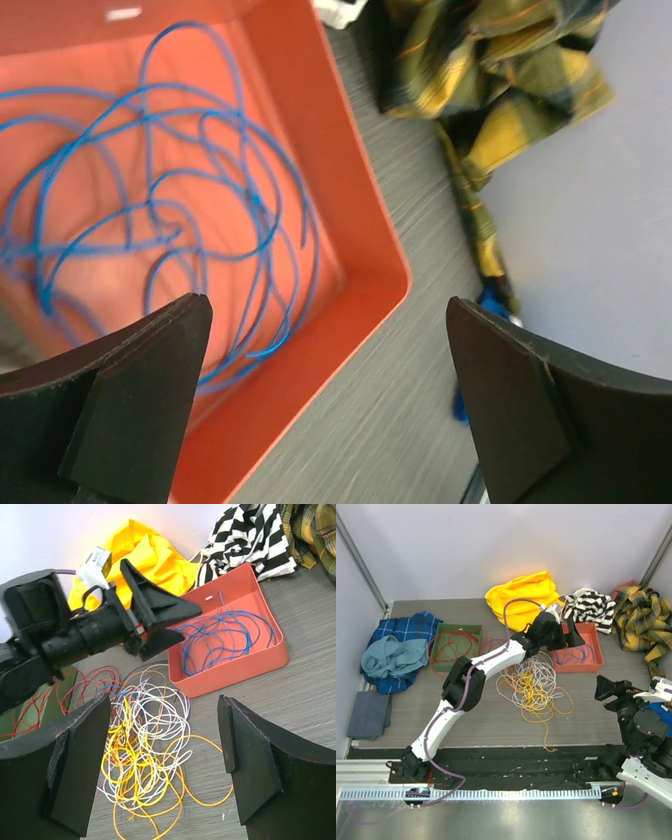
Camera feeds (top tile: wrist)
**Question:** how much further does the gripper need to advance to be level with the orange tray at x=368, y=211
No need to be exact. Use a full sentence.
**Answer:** Moving straight along its axis, the tool tip reaches the level of the orange tray at x=368, y=211 after 107 millimetres.

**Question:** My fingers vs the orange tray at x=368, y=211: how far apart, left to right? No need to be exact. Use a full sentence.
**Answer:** I need to move sideways to line up with the orange tray at x=368, y=211, and the move is 24 millimetres right.

